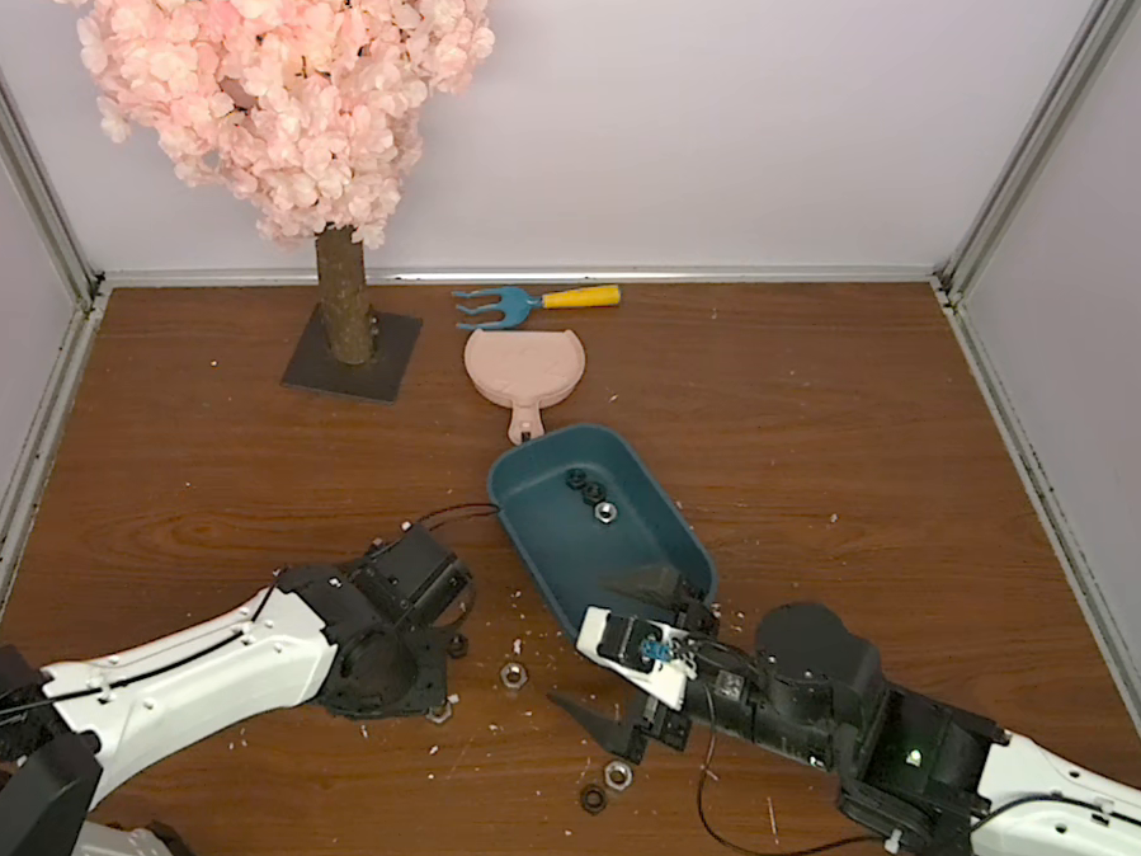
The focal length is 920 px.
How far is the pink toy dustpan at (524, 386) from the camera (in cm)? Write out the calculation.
Edges: (471, 386), (578, 386)
Actual size ≈ 13.0 cm
Size in pixels = 578 - 471 = 107 px
Distance = focal length * actual size / size in pixels = 920 * 13.0 / 107 = 111.8 cm
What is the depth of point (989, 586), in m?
0.962
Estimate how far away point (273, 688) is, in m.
0.567
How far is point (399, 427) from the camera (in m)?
1.087
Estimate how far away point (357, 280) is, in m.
1.052
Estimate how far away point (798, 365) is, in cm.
114.2
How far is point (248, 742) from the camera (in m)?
0.857
